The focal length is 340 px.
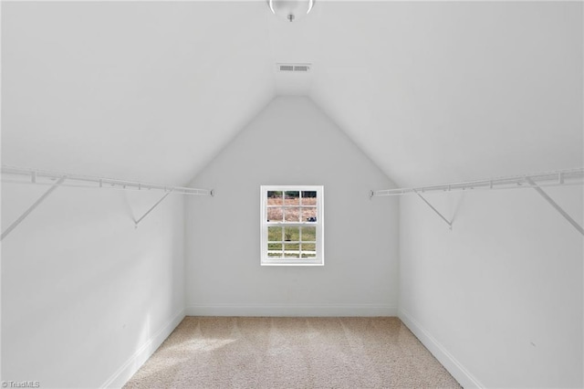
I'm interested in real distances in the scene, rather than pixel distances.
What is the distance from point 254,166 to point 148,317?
81.5 inches

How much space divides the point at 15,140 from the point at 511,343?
115 inches

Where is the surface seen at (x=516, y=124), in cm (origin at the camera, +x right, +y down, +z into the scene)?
(107, -33, 163)

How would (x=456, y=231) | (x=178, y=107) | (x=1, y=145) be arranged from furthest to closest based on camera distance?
(x=456, y=231)
(x=178, y=107)
(x=1, y=145)

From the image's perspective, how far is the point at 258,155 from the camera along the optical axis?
431 centimetres

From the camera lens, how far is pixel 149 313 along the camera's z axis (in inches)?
127

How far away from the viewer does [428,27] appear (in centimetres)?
158

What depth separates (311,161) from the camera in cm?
431

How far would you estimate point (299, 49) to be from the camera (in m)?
2.70

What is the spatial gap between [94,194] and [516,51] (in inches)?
99.0

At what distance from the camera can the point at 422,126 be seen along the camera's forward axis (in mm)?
2363

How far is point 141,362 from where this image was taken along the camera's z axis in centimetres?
303

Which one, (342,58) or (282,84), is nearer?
(342,58)

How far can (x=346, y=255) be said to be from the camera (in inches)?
170

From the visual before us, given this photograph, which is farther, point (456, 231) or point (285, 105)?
point (285, 105)

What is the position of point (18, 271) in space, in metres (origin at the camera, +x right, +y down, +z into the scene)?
(-1.39, 0.39, 1.72)

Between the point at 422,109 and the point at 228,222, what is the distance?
2.84 m

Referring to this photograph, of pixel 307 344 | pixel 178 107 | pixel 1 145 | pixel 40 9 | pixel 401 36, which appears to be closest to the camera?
pixel 40 9

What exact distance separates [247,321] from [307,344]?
0.93m

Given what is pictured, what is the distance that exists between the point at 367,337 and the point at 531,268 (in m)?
2.10

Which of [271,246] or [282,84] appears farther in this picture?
[271,246]

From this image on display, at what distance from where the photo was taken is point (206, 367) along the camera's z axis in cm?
301

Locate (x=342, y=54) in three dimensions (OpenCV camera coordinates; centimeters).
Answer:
(36, -98, 239)
